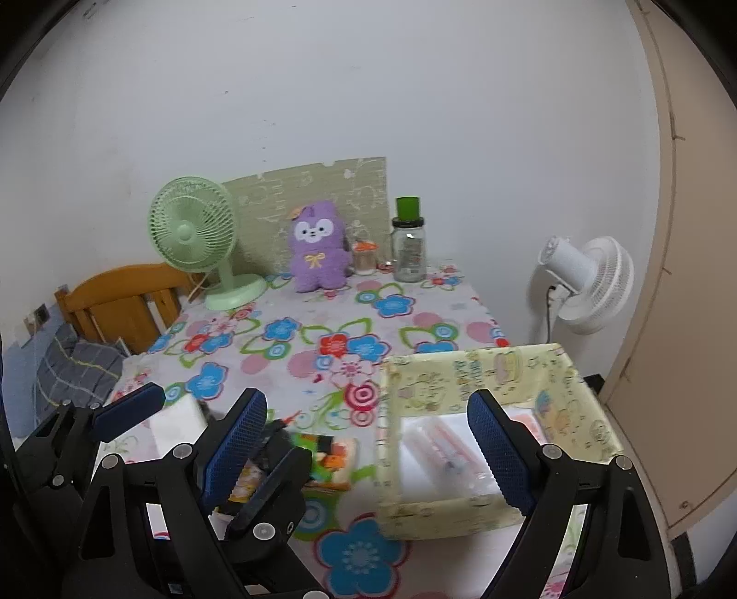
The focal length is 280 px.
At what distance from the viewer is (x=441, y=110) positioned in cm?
54.7

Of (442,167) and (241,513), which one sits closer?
(241,513)

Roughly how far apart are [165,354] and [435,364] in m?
0.524

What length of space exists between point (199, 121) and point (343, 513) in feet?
2.884

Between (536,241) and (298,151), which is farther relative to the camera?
(536,241)

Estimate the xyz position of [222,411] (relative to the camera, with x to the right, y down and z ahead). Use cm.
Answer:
(-20.2, 13.4, 34.9)

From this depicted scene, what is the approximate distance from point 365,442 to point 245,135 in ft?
2.386

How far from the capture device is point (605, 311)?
19.60 inches

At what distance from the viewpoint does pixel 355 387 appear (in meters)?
0.374

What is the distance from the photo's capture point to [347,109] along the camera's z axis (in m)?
0.551

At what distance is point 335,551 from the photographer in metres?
0.189

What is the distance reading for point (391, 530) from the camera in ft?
0.487

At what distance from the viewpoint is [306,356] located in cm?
44.0

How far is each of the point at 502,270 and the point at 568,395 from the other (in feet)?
2.048

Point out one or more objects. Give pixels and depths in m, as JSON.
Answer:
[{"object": "box", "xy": [478, 373], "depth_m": 0.269}]

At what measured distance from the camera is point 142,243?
0.689 m

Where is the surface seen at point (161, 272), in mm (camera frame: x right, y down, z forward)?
(-632, -136, 707)

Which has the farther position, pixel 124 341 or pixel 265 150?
pixel 124 341
